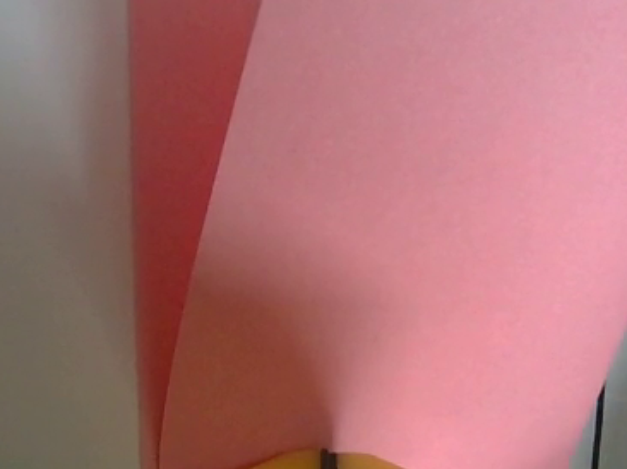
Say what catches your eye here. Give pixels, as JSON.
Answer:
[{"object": "sheet", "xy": [459, 168]}]

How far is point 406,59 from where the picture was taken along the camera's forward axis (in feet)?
0.301

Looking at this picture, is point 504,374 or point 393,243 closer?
point 393,243

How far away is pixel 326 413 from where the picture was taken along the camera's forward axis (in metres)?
0.094

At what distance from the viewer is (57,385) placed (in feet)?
0.227

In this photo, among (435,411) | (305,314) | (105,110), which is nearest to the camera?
(105,110)

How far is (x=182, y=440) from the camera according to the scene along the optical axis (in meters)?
0.080

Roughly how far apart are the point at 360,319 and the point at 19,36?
0.056m

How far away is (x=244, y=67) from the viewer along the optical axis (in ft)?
0.259

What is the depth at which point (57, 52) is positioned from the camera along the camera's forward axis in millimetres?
65

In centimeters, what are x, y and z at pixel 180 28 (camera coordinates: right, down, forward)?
(-1.4, -2.2, 7.3)

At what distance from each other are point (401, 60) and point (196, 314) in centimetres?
4.3

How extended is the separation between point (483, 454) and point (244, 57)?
86mm

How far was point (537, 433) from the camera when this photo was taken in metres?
0.138

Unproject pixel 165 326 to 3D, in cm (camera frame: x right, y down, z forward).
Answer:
(-1.7, 1.0, 7.7)

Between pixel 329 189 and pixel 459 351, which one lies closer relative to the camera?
pixel 329 189

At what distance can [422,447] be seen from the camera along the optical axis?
11.0 cm

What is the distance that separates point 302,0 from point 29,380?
2.07 inches
